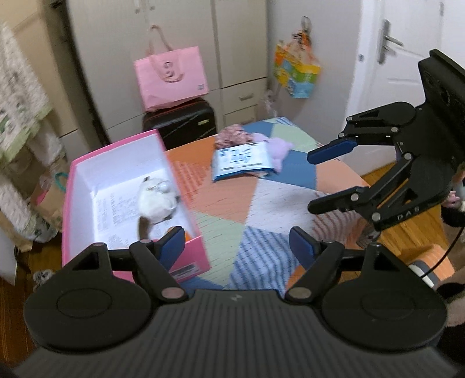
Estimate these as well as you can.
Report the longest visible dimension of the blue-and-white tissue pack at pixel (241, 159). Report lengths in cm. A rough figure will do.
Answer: 13
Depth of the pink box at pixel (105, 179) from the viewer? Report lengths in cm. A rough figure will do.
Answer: 44
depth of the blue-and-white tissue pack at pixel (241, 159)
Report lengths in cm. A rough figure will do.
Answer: 45
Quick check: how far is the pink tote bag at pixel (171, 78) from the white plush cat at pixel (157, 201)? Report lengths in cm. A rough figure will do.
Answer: 77
